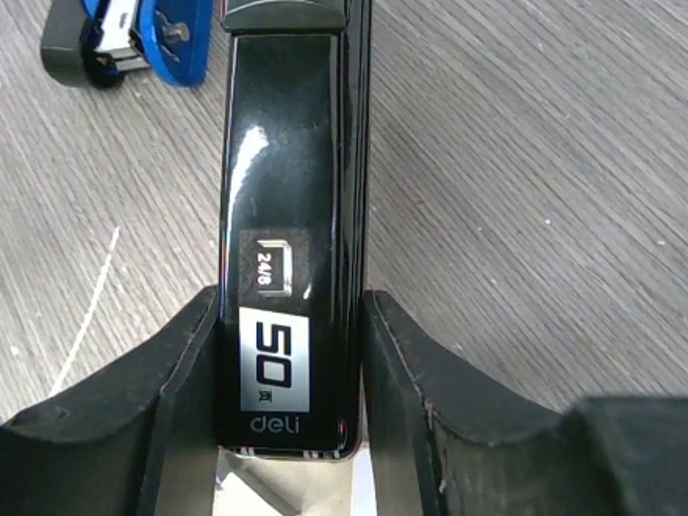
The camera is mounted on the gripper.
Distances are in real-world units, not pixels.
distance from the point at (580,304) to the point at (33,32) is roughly 26.0 cm
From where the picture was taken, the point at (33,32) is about 27.3 cm away.
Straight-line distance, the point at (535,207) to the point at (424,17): 8.5 cm.
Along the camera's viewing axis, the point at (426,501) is 7.4 cm out.
